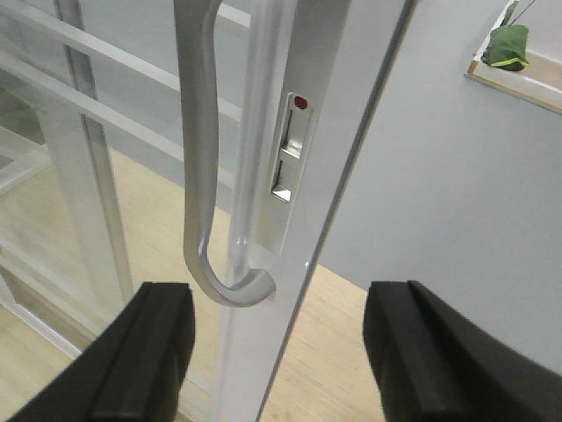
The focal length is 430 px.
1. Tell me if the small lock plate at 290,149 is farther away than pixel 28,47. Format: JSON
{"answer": false}
